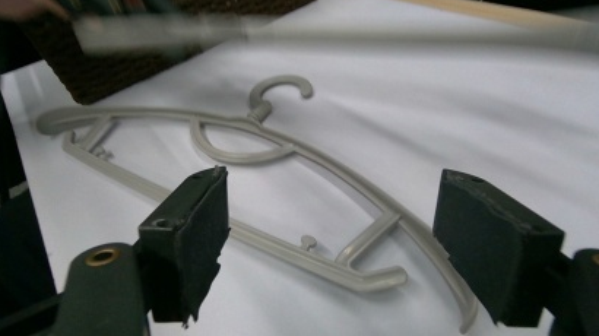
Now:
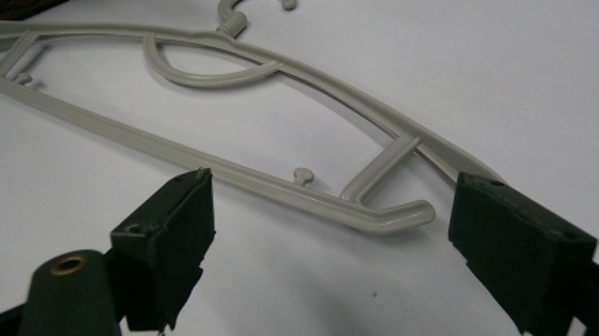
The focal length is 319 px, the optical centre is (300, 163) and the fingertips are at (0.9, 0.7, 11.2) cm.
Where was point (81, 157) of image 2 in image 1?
[137, 216]
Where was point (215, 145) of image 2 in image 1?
[242, 212]
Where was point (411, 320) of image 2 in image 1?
out of view
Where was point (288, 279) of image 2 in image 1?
[294, 324]
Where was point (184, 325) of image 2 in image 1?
out of view
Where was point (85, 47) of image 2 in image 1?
[145, 125]
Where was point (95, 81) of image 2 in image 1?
[152, 154]
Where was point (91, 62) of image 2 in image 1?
[149, 138]
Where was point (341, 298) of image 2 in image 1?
out of view
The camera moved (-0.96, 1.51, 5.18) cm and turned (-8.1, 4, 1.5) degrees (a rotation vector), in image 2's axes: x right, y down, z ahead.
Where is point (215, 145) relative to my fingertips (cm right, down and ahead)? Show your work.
In image 1: (242, 212)
Lens distortion: small
With the camera's turn undone = (242, 212) rotated by (8.1, -4, -1.5) degrees = (220, 169)
Disparity in y = 169 − 145 = 24 px
Pixels from centre = 169 − 163 = 6 px
Depth = (focal length × move down − pixels from centre × move ahead) / disparity = (319 × 1.51 − 6 × 5.18) / 24 = (481.69 − 31.08) / 24 = 450.61 / 24 = 18.8 cm
Right of the camera = (x − centre x) × depth / focal length = (215 − 300) × 18.8 / 319 = -5.0 cm
Down from the camera = (y − centre y) × depth / focal length = (145 − 163) × 18.8 / 319 = -1.1 cm
From the fingertips = (right, down, depth) − fingertips = (-5.0, -1.1, 18.8) − (0.9, 0.7, 11.2) = (-5.9, -1.8, 7.6) cm
Between the fingers? no
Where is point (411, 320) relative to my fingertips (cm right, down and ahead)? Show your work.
In image 1: out of view, so can't triangulate
Depth ≈ 12.3 cm
Right of the camera = (x − centre x) × depth / focal length = (411 − 300) × 12.3 / 319 = 4.3 cm
Down from the camera = (y − centre y) × depth / focal length = (320 − 163) × 12.3 / 319 = 6.1 cm
From the fingertips = (right, down, depth) − fingertips = (4.3, 6.1, 12.3) − (0.9, 0.7, 11.2) = (3.4, 5.4, 1.1) cm
Between the fingers? no
